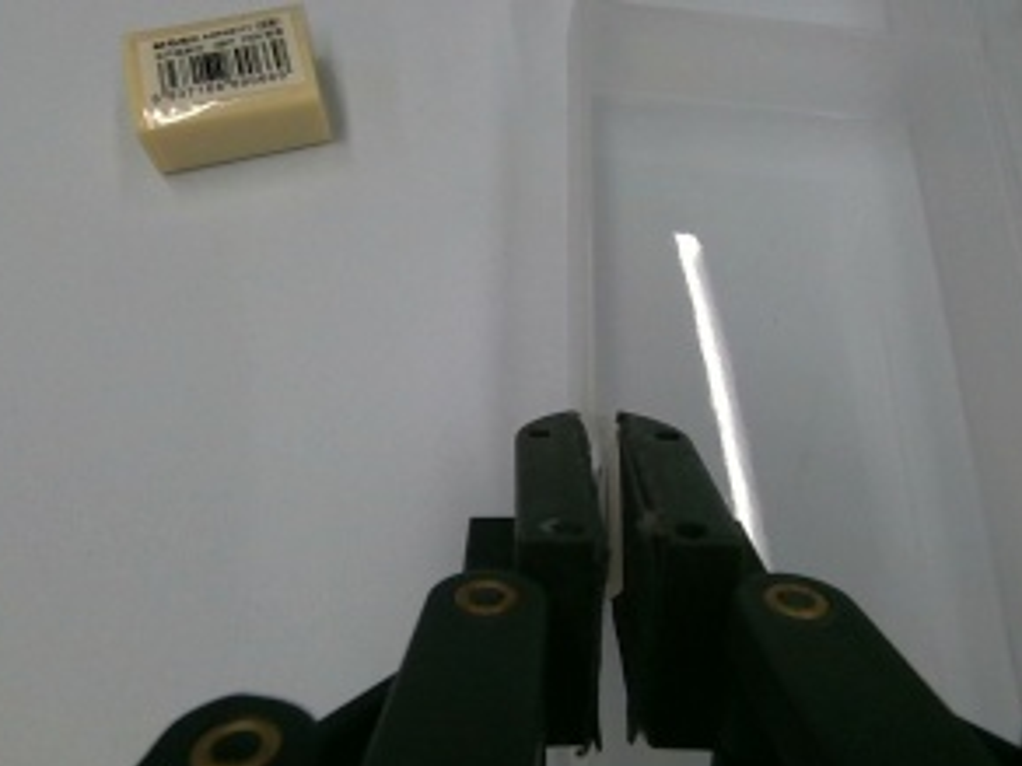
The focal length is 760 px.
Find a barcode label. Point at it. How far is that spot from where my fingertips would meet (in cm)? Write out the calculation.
Where the fingertips would meet: pixel (580, 463), depth ≈ 11.2 cm
Barcode label: pixel (229, 61), depth ≈ 13.4 cm
Forward = object depth − fingertip depth = 13.4 − 11.2 = 2.2 cm
Right of the fingertips ≈ -6.0 cm
Down from the fingertips ≈ -7.0 cm
Straight-line distance = √(forward² + right² + down²) = √(2.2² + (-6.0)² + (-7.0)²) = 9.5 cm
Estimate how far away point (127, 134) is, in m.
0.143
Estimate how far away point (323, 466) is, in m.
0.122
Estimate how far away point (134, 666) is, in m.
0.111
